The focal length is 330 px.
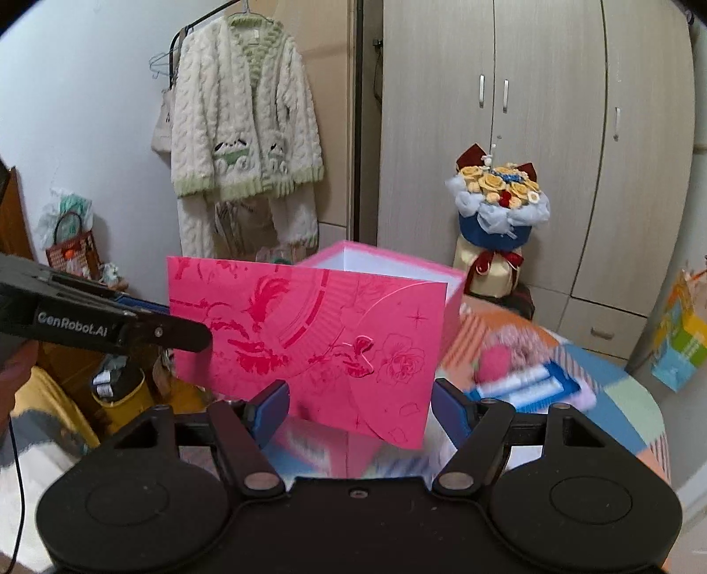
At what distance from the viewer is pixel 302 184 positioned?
47.54 inches

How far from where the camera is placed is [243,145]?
0.885m

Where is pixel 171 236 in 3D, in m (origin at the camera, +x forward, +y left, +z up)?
(1.419, 0.920, 0.367)

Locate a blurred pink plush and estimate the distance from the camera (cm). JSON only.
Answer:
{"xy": [493, 361], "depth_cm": 37.9}

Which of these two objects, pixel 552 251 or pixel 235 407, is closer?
pixel 235 407

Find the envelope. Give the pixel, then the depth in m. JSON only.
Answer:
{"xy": [318, 335], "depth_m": 0.150}

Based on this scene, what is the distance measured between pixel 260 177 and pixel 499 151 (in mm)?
752

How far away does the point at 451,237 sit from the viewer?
104.0cm

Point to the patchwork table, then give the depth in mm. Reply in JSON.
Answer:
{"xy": [619, 397], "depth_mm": 374}

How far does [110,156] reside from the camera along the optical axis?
3.234 ft

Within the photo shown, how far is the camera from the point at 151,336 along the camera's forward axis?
0.454 feet

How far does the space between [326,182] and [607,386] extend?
118.2cm

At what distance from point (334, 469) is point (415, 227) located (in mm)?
936

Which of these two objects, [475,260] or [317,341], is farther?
[475,260]

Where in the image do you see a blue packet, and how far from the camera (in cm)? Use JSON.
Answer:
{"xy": [522, 384], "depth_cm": 34.5}

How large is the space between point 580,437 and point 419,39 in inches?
43.44

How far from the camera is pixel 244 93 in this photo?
0.816m

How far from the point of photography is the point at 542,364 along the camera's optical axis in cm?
36.8

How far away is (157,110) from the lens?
107.3 cm

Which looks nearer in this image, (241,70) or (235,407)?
(235,407)

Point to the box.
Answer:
(452, 309)

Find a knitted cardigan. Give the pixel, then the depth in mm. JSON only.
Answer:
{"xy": [243, 132], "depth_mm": 868}

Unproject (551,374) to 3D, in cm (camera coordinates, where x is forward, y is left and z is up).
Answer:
(33.8, -23.0, -7.5)
